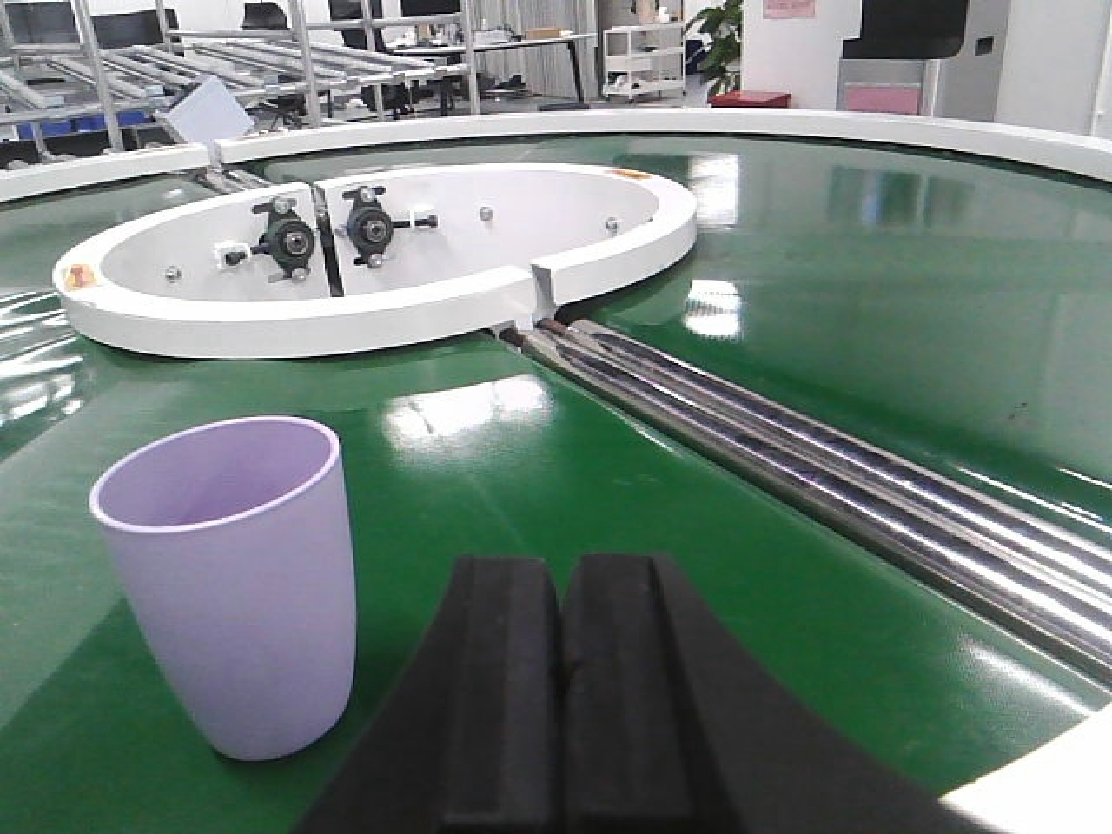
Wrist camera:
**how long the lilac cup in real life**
12.1 cm

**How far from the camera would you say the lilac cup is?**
26.8 cm

